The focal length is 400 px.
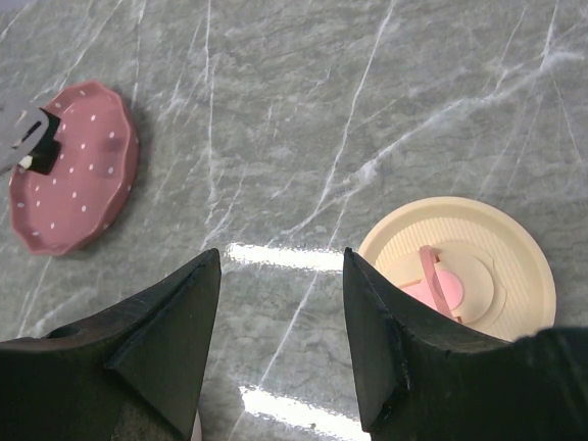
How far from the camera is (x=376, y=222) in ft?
0.934

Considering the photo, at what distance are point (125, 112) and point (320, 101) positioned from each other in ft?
0.668

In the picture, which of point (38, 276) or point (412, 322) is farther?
point (38, 276)

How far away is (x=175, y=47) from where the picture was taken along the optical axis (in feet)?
1.372

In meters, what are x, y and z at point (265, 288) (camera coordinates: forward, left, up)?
(0.314, 0.022, -0.053)

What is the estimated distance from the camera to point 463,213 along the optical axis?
244 mm

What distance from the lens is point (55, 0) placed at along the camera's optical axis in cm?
55.4

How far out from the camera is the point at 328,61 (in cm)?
32.9

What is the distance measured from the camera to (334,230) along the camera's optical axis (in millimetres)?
297

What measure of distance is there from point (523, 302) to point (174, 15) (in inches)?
16.81

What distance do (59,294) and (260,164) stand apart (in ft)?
0.873

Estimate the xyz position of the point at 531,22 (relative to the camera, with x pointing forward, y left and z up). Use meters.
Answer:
(0.263, -0.159, 0.132)

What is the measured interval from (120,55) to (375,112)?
0.326m

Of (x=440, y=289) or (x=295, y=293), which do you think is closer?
(x=440, y=289)

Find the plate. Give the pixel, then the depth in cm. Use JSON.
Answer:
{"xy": [71, 170], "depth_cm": 43.9}

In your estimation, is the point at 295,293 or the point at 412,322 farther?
the point at 295,293

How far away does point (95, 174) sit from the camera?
16.56 inches

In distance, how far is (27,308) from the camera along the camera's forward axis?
1.452 ft
